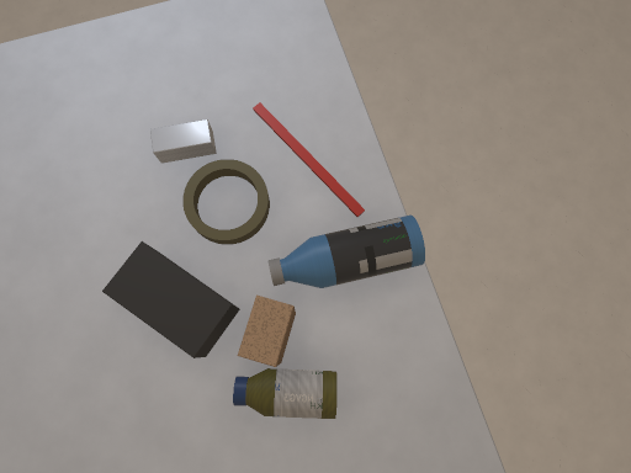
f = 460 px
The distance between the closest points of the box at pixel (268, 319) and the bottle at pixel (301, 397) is 0.5 cm.
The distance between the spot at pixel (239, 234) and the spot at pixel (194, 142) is 12.5 cm.
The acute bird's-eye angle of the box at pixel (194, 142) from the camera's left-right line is 11°.
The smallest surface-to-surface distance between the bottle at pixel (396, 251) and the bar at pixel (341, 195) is 2.4 cm.
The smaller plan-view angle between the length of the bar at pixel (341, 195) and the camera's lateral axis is 47°.
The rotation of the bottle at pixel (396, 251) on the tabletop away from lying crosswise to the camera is 13°.
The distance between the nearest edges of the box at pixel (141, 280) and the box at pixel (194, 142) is 11.3 cm.
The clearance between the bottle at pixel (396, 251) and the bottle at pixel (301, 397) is 8.9 cm.
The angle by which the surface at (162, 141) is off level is 0°.
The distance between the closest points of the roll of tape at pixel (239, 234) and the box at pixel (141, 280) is 4.4 cm.
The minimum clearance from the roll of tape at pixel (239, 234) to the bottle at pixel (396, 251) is 4.1 cm.
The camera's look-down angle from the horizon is 77°.
